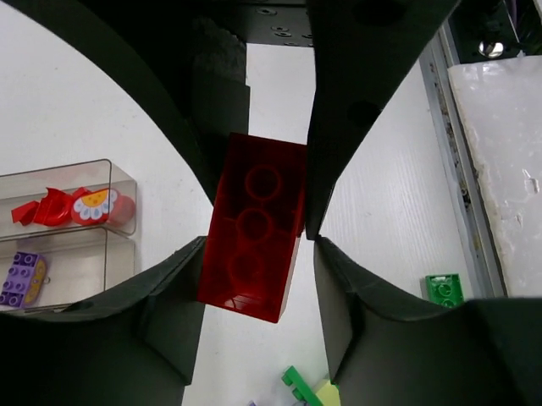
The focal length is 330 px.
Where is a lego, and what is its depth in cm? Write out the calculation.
Pixel: (21, 288)
Endpoints: (14, 306), (34, 254)
Size in the image = sqrt((34 - 14)^2 + (306 - 254)^2) = 56 px
Real size ≈ 6.0 cm
Depth = focal length * real size / size in the image = 330 * 6.0 / 56 = 35.4 cm
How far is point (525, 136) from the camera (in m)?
0.386
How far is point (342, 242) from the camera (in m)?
0.375
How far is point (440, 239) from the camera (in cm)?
36.5
